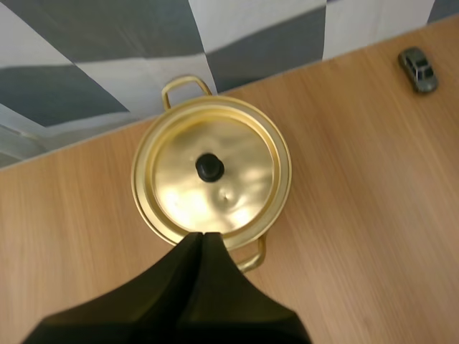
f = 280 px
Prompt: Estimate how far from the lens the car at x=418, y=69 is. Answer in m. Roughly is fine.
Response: 0.36 meters

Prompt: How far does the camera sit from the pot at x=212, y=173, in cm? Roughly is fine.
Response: 28 centimeters

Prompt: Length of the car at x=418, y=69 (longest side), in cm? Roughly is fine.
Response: 7 centimeters

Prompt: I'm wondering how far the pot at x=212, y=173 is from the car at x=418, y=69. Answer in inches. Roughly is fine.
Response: 12 inches

